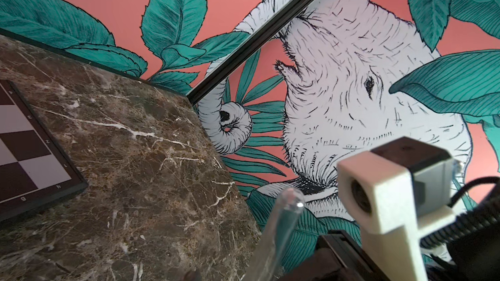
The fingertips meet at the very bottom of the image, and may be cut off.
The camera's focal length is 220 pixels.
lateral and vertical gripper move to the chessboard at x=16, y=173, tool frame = Left by 10 inches; down by 1 inch.
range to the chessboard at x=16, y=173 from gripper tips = 11 inches.
